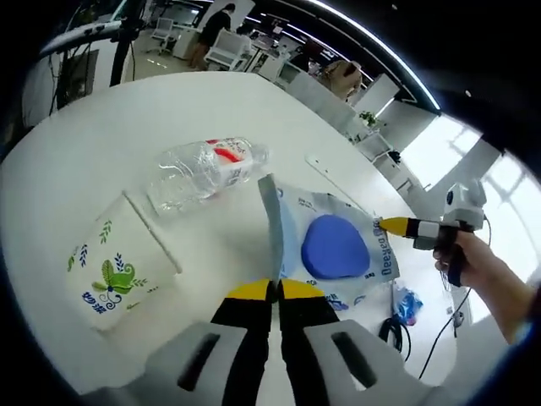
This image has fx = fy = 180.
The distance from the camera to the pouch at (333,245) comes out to 16.7 centimeters.
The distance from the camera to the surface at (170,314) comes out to 10.5 centimeters.
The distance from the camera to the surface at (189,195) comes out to 16.5 centimeters.
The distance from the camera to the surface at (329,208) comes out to 19.5 centimeters.
